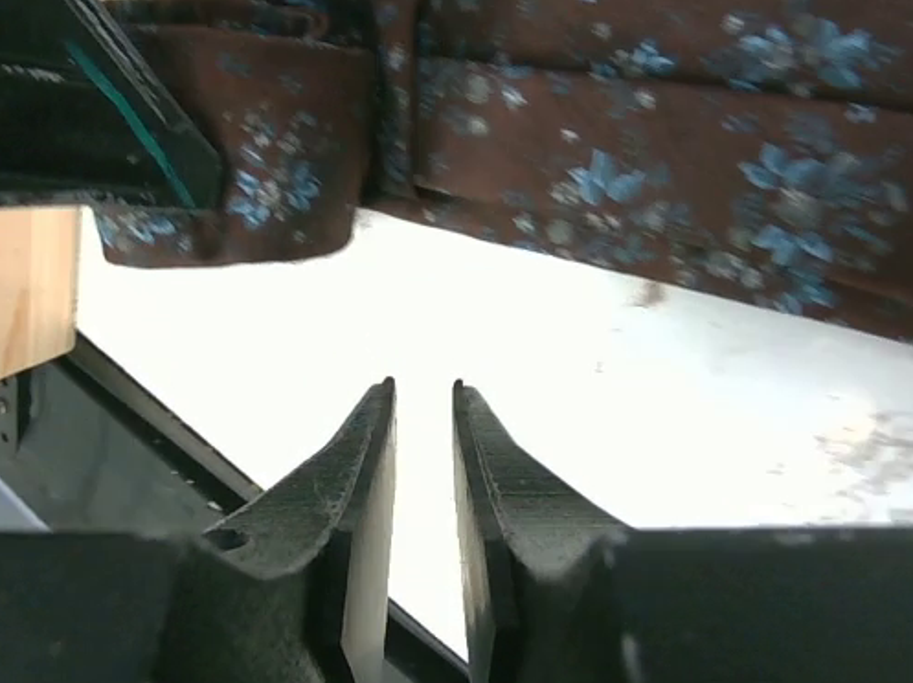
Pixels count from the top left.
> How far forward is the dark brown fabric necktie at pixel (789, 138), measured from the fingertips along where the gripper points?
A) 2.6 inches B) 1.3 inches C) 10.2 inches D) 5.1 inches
B
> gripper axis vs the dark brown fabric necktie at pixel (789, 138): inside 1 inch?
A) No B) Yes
A
